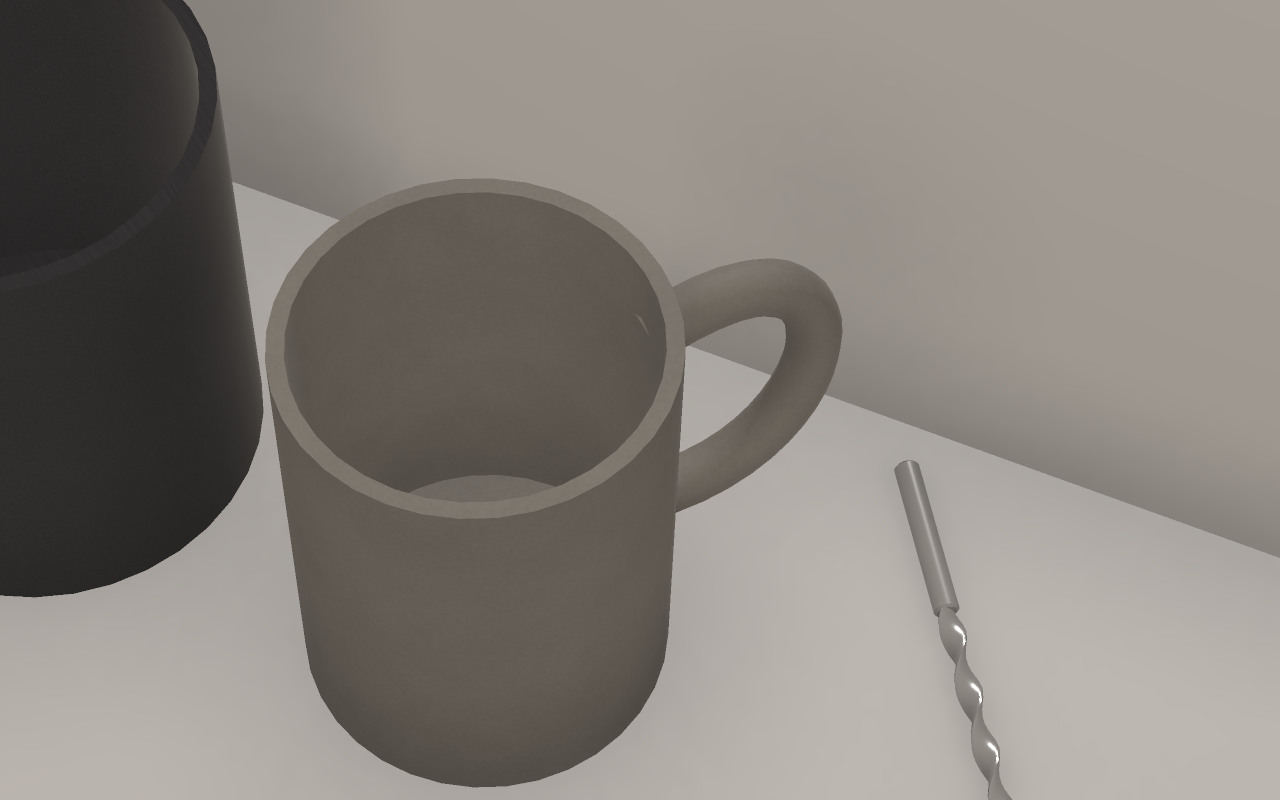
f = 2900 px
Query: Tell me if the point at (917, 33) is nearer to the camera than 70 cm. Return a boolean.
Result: true
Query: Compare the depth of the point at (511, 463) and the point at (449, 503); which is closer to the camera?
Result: the point at (449, 503)
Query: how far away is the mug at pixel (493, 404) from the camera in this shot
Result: 52.9 cm
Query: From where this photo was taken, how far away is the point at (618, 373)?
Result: 50.2 cm
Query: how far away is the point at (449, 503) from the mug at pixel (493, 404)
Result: 8.7 cm
